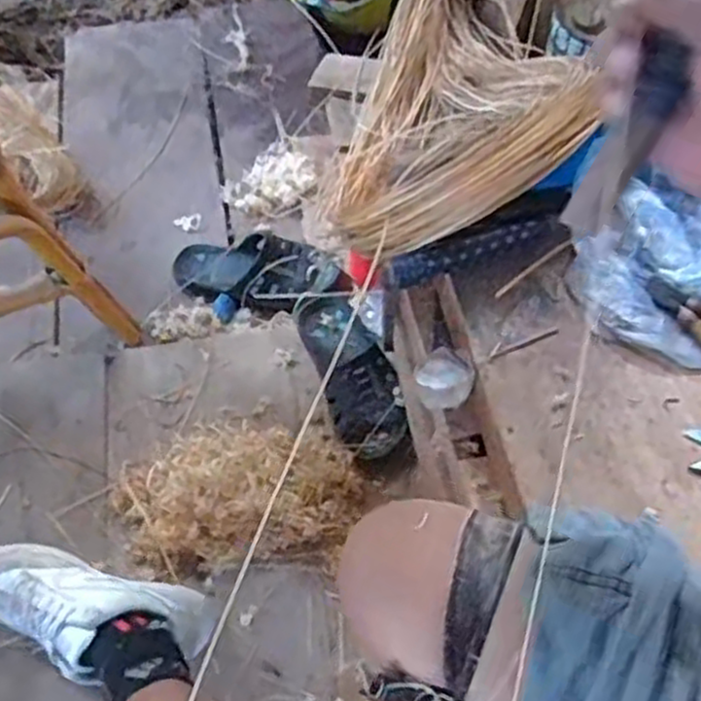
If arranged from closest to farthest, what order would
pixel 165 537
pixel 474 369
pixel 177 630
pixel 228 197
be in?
pixel 474 369
pixel 177 630
pixel 165 537
pixel 228 197

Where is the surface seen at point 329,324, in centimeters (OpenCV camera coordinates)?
(-3.0, -3.4, 103.3)

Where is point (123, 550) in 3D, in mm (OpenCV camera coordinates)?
(-267, 237, 881)

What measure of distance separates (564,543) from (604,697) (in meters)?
0.09

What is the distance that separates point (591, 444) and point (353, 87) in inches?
35.18

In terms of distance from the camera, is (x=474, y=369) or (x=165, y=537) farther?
(x=165, y=537)

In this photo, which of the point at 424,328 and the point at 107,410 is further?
the point at 107,410

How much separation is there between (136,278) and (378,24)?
0.74 meters

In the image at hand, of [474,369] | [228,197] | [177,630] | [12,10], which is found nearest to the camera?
[474,369]

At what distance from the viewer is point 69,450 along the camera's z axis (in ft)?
3.12

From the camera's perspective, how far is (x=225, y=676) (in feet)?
2.66

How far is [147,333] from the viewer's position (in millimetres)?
1070

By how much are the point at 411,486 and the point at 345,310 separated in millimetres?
268

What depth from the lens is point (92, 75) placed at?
4.490 feet

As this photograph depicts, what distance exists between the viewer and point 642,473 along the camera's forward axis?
0.62 metres

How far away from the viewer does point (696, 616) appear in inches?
17.51

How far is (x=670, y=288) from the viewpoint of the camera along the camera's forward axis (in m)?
0.67

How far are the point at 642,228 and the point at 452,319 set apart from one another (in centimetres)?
19.1

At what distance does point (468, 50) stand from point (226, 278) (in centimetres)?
60.0

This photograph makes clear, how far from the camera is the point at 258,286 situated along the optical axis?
3.540 ft

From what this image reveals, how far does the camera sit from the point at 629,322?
2.210ft

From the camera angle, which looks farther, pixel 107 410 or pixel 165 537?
pixel 107 410

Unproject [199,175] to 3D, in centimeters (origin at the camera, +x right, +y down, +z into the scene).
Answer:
(-24.7, -28.4, 123.9)
